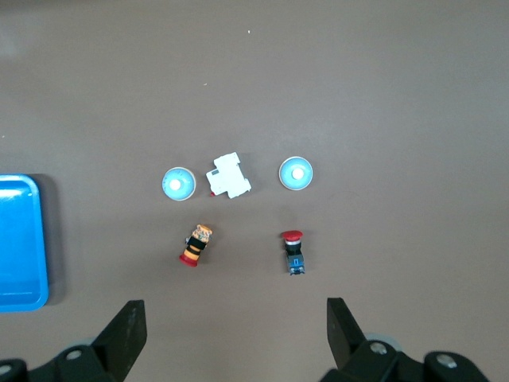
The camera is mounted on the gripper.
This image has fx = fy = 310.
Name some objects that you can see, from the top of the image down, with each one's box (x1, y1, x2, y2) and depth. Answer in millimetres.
- white toy car: [206, 152, 251, 198]; 562 mm
- light blue round disc: [279, 157, 313, 190]; 569 mm
- light blue round disc: [162, 167, 196, 201]; 557 mm
- blue plastic tray: [0, 174, 49, 312]; 610 mm
- toy figurine with red hat: [180, 224, 212, 267]; 577 mm
- toy figurine with red hat: [282, 230, 305, 275]; 575 mm

